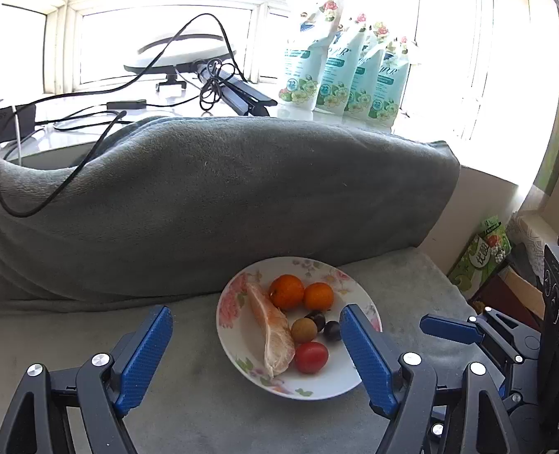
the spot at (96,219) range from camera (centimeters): 16
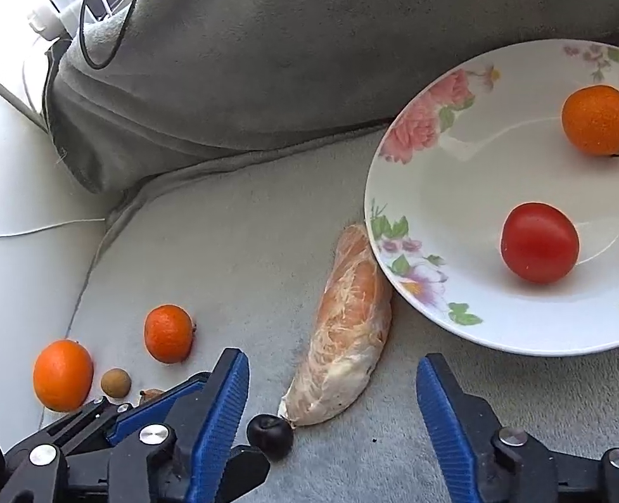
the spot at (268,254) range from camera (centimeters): 26
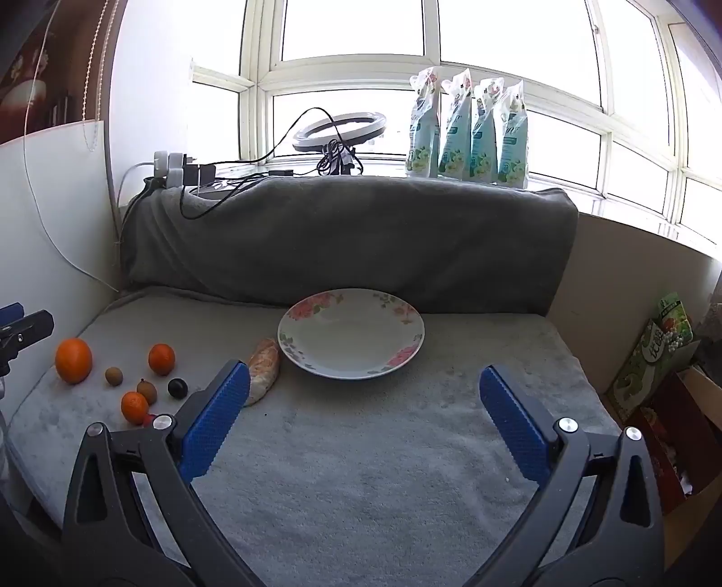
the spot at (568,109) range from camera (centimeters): 77
